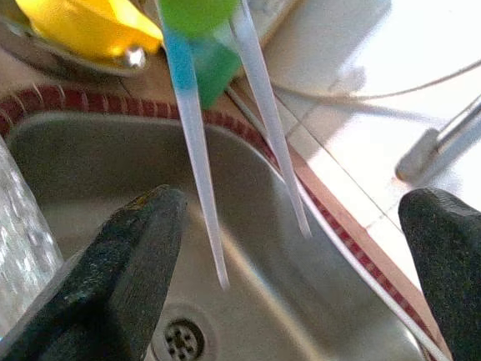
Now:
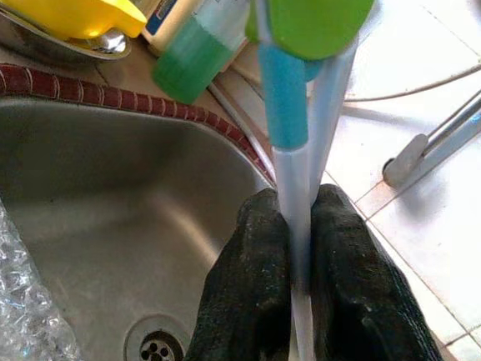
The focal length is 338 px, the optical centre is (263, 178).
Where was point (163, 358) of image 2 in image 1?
[186, 343]
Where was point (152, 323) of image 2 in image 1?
[175, 310]
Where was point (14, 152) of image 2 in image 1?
[52, 159]
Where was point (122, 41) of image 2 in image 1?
[143, 57]
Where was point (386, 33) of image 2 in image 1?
[397, 30]
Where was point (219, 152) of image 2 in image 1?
[237, 152]
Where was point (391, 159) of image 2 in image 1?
[403, 156]
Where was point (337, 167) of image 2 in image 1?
[352, 164]
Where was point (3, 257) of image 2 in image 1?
[35, 244]
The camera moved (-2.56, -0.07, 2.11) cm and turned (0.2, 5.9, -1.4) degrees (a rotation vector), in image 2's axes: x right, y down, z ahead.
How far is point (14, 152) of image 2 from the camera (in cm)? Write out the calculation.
In image 1: (52, 159)
Lens distortion: small
Without the rotation = (52, 159) rotated by (-0.2, -5.9, 1.4) degrees = (1, 153)
Disparity in x = 1 - 14 = -13 px
Pixels from centre = 1 - 263 = -262 px
Depth = (focal length * move right - pixels from centre * move ahead) / disparity = (338 * (-2.56) - (-262) * 2.11) / (-13) = (-865.28 - (-552.82)) / (-13) = -312.46 / (-13) = 24.0 cm
